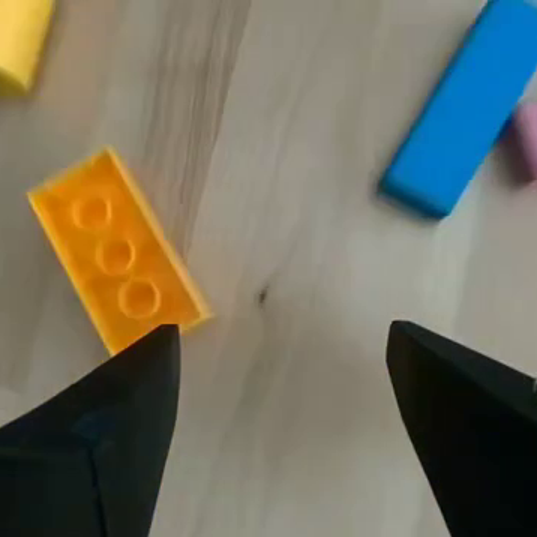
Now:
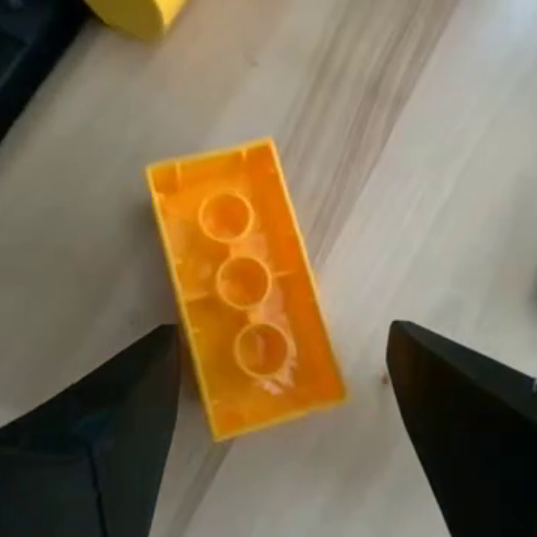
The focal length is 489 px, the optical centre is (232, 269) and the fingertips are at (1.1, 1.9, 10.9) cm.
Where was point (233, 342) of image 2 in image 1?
[118, 299]
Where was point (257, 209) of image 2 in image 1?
[112, 202]
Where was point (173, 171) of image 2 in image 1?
[48, 193]
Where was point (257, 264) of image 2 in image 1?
[121, 242]
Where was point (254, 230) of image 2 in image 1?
[115, 218]
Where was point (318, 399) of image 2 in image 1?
[184, 320]
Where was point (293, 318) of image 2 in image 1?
[156, 271]
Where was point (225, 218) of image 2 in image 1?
[94, 215]
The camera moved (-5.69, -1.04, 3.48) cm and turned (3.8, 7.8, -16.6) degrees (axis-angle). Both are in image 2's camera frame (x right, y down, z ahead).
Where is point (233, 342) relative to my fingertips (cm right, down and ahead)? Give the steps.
Same point in image 1: (118, 299)
Lens distortion: small
Without the rotation = (118, 299) rotated by (-3.8, -7.8, 16.6) degrees = (36, 288)
Parallax in x = 36 - 233 = -197 px
Pixels from centre = 36 - 232 = -196 px
Depth = (focal length · move right - pixels from centre · move ahead) / parallax = (489 · (-5.69) - (-196) · 3.48) / (-197) = (-2782.41 - (-682.08)) / (-197) = -2100.33 / (-197) = 10.7 cm
Right of the camera = (x - centre x) · depth / focal length = (233 - 232) · 10.7 / 489 = 0.0 cm
Down from the camera = (y - centre y) · depth / focal length = (342 - 269) · 10.7 / 489 = 1.6 cm
Offset = (right, down, depth) - fingertips = (0.0, 1.6, 10.7) - (1.1, 1.9, 10.9) = (-1.1, -0.3, -0.2) cm
Would closing now pinch that exact spot? yes
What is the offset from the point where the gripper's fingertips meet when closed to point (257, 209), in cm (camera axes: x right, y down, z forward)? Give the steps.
Same point in image 1: (112, 202)
Lens distortion: small
Without the rotation = (112, 202) rotated by (-3.8, -7.8, 16.6) degrees = (62, 190)
Parallax in x = 62 - 257 = -195 px
Pixels from centre = 62 - 232 = -170 px
Depth = (focal length · move right - pixels from centre · move ahead) / parallax = (489 · (-5.69) - (-170) · 3.48) / (-195) = (-2782.41 - (-591.6)) / (-195) = -2190.81 / (-195) = 11.2 cm
Right of the camera = (x - centre x) · depth / focal length = (257 - 232) · 11.2 / 489 = 0.6 cm
Down from the camera = (y - centre y) · depth / focal length = (209 - 269) · 11.2 / 489 = -1.4 cm
Offset = (right, down, depth) - fingertips = (0.6, -1.4, 11.2) - (1.1, 1.9, 10.9) = (-0.5, -3.3, 0.3) cm
Would closing now pinch that exact spot? no
